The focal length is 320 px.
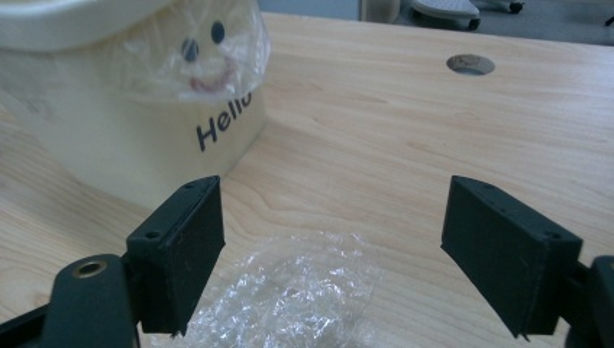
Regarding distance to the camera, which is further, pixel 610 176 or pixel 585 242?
pixel 610 176

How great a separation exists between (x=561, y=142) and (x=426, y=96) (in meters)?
0.118

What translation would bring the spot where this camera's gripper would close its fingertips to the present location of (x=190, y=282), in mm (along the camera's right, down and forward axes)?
(-37, 19, -38)

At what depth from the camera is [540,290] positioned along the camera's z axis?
0.217 ft

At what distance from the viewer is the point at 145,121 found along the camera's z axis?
179 mm

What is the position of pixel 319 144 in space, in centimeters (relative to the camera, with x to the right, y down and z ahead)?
(1.1, -2.6, 28.0)

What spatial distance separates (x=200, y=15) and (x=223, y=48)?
0.026 meters

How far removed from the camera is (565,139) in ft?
0.835

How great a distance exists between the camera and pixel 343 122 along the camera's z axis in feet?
0.978

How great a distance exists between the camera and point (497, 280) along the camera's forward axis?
0.251 feet

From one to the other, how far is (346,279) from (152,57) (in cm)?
16.6

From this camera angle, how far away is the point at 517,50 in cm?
36.2

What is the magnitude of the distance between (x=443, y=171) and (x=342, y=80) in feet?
0.532

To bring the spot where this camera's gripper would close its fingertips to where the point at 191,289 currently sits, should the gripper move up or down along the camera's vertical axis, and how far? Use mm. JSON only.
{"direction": "down", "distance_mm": 21}

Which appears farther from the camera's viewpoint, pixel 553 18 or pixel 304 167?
pixel 553 18

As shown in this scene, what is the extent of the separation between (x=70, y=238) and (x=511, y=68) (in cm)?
44.0

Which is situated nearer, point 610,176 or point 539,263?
point 539,263

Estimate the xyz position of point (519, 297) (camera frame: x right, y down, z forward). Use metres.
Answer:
(0.048, 0.028, 0.070)

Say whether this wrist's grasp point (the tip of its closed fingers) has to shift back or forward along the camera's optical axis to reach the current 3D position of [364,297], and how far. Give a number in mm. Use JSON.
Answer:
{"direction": "forward", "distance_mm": 70}

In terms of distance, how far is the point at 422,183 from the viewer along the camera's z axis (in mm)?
238

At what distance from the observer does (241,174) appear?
263 millimetres

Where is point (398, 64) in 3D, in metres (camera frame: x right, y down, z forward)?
(0.107, -0.126, 0.363)

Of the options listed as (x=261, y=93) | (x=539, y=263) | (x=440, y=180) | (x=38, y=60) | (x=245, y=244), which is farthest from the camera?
(x=261, y=93)

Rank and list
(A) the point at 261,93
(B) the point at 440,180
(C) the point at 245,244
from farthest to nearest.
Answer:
1. (A) the point at 261,93
2. (B) the point at 440,180
3. (C) the point at 245,244

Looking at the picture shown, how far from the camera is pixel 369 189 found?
9.38 inches

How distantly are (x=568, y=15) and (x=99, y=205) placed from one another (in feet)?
7.820

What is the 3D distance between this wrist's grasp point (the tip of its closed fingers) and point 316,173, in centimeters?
14.3
